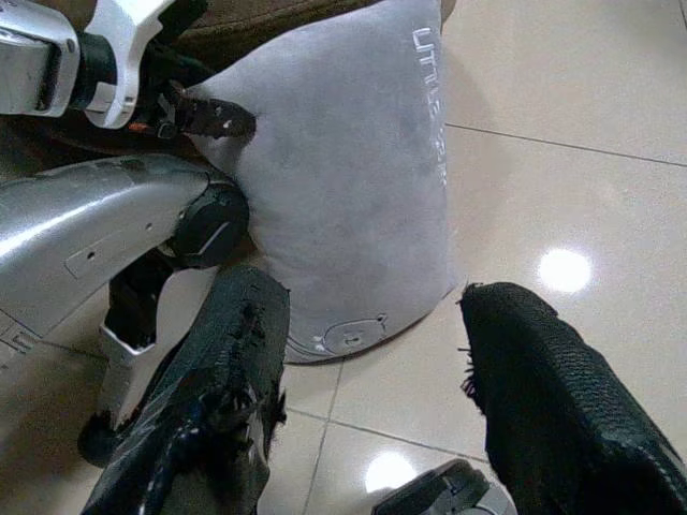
point (366, 374) or point (170, 329) in front = Point (170, 329).
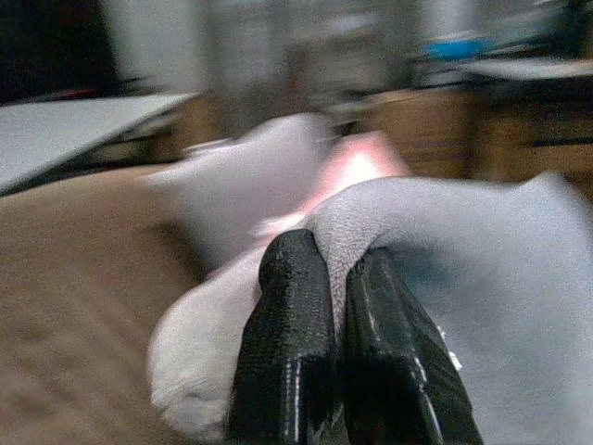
point (69, 157) or point (126, 324) in front = Point (126, 324).
